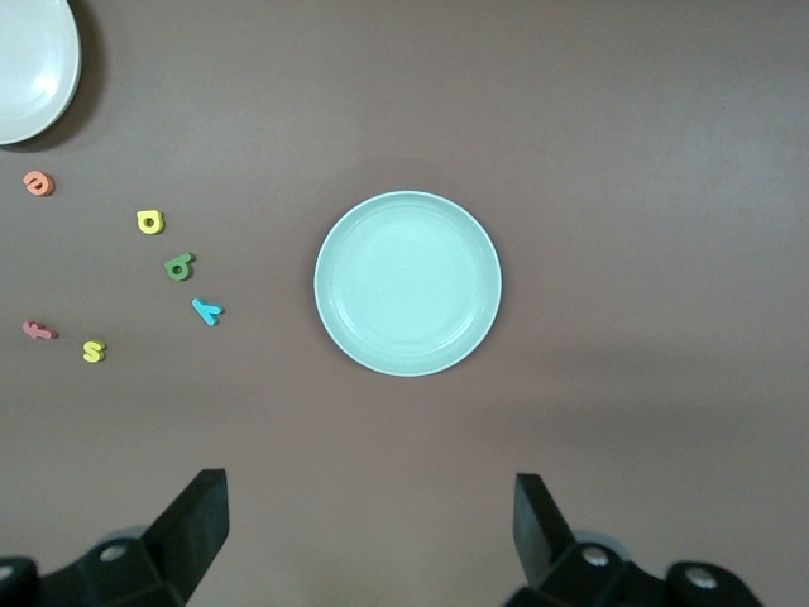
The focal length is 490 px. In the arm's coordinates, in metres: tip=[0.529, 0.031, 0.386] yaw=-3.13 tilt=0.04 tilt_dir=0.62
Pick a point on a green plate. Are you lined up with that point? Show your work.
Green plate: pixel (407, 283)
Spot straight below the gripper: (407, 310)
Offset right in the picture: about 0.000 m
Offset up in the picture: about 0.030 m
Picture right, in the arm's axes = (cos(yaw), sin(yaw)) = (cos(-3.13), sin(-3.13)) = (-1.000, -0.012)
Picture up, in the arm's axes = (-sin(yaw), cos(yaw)) = (0.012, -1.000)
Move = offset right * picture right + offset up * picture up = 0.000 * (-1.000, -0.012) + 0.030 * (0.012, -1.000) = (0.000, -0.030) m
Goal = tip + move = (0.529, 0.031) + (0.000, -0.030) = (0.529, 0.001) m
Length of the move = sqrt(0.000^2 + (-0.030)^2) = 0.030 m
Lined up (within 0.02 m)? 0.030 >= 0.02, so no
